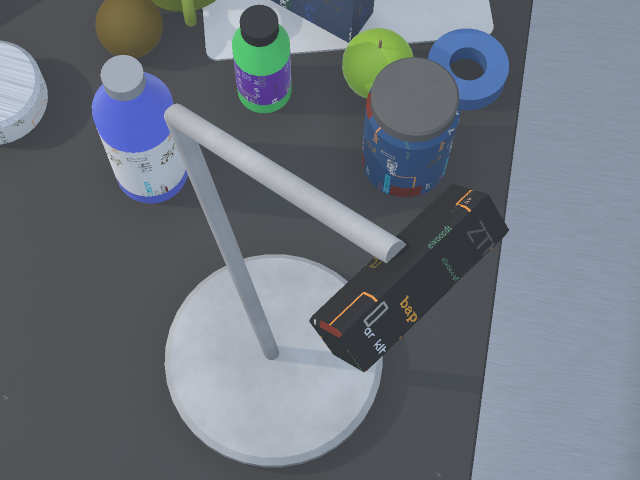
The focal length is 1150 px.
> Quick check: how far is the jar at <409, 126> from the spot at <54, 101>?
Roughly 0.326 m.
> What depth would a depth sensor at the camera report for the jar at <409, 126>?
Its depth is about 0.850 m.
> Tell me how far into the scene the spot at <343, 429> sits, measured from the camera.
Estimated at 0.870 m.
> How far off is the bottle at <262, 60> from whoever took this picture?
Close to 0.908 m.
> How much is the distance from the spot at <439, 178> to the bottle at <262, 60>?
The distance is about 0.174 m.
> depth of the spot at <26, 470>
About 0.875 m.
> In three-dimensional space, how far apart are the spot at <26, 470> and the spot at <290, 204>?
0.296 m or so.
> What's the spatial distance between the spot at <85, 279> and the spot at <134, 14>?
About 0.223 m, straight-line.
